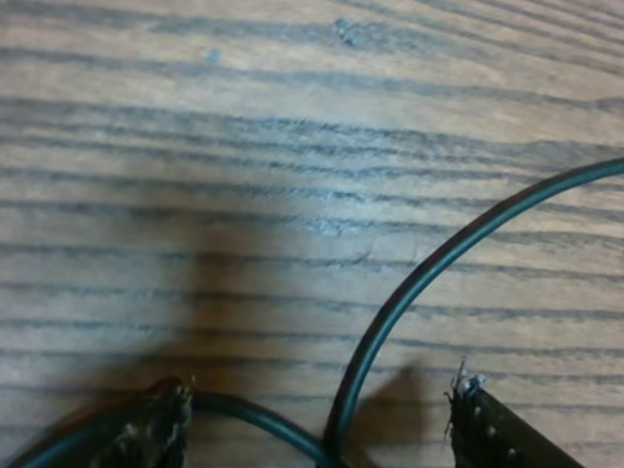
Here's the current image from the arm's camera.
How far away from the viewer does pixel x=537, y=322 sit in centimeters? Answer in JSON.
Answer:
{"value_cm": 11.7}
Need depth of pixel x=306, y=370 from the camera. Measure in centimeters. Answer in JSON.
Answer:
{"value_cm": 10.8}
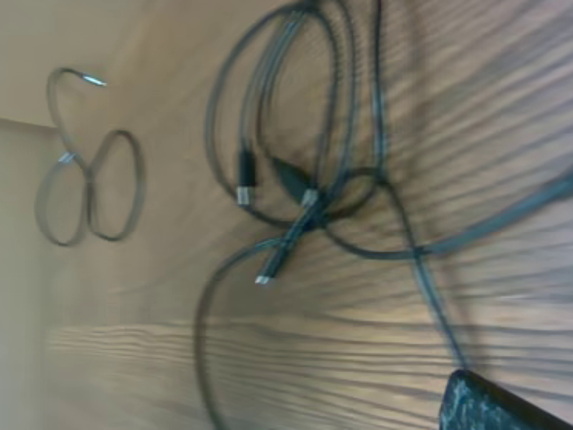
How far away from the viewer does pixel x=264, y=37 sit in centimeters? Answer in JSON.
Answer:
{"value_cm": 37.0}
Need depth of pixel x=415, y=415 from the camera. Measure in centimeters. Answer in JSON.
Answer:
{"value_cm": 24.7}
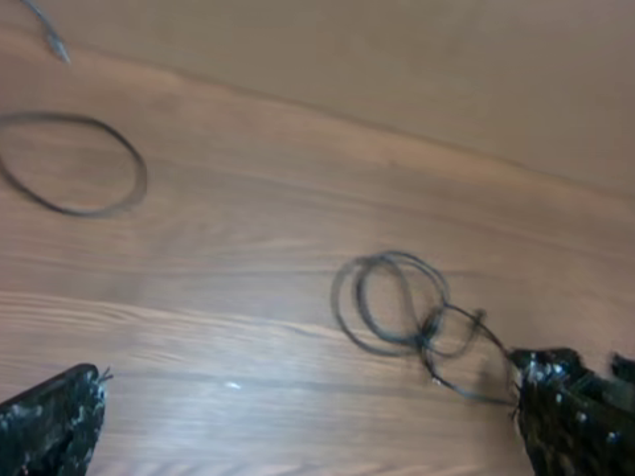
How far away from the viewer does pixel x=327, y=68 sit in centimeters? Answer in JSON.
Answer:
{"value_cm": 66.3}
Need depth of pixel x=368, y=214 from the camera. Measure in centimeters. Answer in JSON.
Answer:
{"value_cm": 67.6}
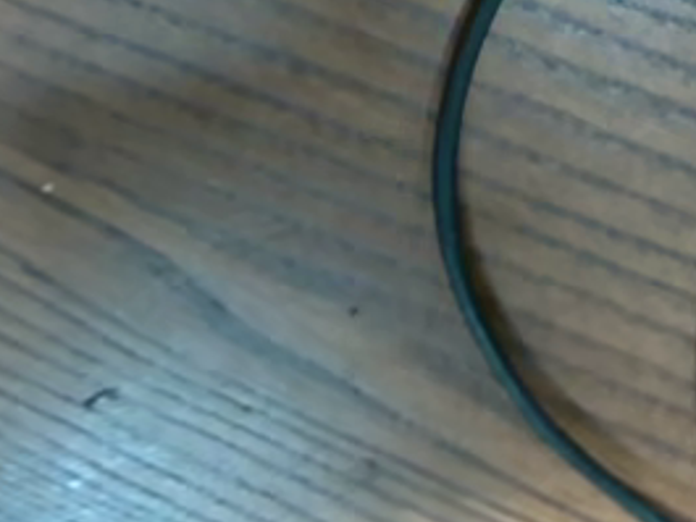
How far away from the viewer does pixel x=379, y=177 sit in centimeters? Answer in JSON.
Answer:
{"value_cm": 15.1}
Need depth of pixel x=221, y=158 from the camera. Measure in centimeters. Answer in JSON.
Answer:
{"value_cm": 15.0}
